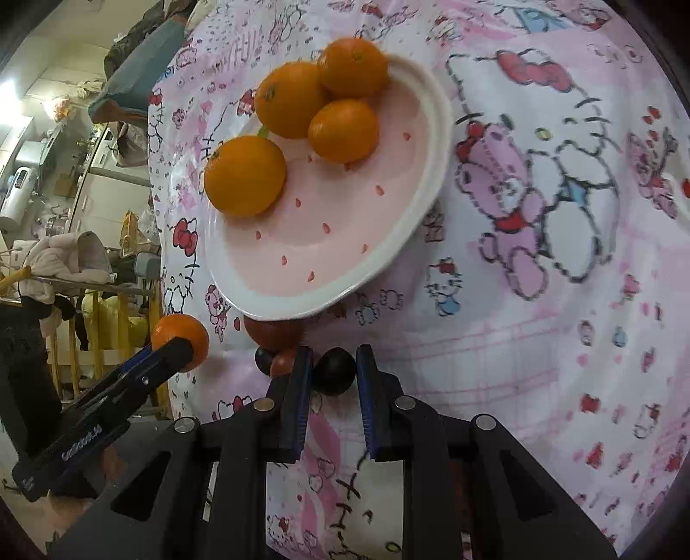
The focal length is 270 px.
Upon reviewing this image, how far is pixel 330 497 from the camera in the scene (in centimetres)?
12.5

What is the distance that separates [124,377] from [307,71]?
0.215 meters

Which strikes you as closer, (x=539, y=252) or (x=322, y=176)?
(x=539, y=252)

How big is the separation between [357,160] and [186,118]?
0.338 metres

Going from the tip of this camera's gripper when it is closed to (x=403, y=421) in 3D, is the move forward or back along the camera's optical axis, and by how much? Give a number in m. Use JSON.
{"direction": "back", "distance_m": 0.058}

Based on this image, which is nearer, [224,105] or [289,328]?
[289,328]

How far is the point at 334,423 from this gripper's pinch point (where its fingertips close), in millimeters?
44

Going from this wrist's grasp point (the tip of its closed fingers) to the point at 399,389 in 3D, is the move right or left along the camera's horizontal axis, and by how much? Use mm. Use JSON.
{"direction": "right", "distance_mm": 23}

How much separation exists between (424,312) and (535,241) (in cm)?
5.9

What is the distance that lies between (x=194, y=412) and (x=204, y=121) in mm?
336

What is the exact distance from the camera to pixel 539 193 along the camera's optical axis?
3.27 inches

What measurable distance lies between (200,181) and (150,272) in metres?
1.729

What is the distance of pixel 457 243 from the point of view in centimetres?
10.6

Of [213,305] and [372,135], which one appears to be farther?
[213,305]

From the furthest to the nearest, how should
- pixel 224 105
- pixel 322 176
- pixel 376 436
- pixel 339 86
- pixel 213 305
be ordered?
pixel 224 105 → pixel 213 305 → pixel 322 176 → pixel 339 86 → pixel 376 436

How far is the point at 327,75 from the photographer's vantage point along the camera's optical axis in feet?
0.400

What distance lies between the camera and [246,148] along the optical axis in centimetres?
15.6

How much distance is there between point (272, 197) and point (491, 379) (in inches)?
6.79

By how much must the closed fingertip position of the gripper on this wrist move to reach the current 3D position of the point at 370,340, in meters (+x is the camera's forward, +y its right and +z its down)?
(0.004, 0.017, -0.009)

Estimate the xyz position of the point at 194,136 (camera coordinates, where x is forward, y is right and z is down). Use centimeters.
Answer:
(26.5, -17.9, -19.2)

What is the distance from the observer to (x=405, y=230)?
102 mm

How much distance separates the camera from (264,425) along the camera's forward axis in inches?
2.77

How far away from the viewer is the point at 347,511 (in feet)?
0.370

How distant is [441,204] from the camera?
0.365 ft

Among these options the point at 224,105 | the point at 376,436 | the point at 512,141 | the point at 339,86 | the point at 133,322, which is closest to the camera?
the point at 376,436

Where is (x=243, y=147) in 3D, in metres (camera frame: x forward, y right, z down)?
(0.156, -0.062, -0.095)

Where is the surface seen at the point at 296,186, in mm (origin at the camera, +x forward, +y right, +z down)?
(182, -27, -73)
